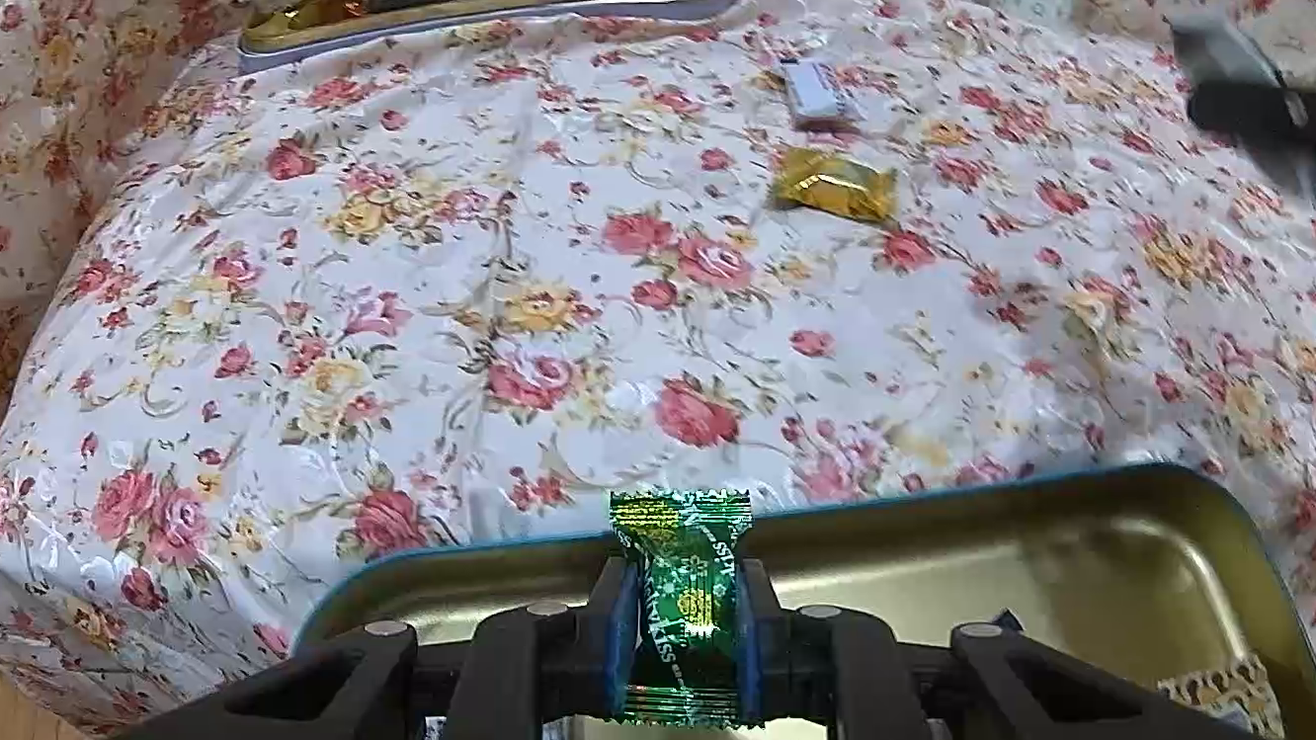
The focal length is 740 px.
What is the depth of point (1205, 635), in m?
0.211
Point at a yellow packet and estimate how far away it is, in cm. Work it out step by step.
Position in the image: (812, 178)
Edge pixels: (775, 173), (895, 195)
Size in pixels = √((895 - 775)² + (195 - 173)²) = 122 px
Actual size ≈ 5.2 cm
Depth = focal length · actual size / size in pixels = 740 · 5.2 / 122 = 31.5 cm
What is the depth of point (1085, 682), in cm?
7.7
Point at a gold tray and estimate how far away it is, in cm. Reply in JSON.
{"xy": [1136, 570], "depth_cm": 22.5}
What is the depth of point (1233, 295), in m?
0.299
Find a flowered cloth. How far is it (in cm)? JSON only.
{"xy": [434, 288], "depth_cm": 26.0}
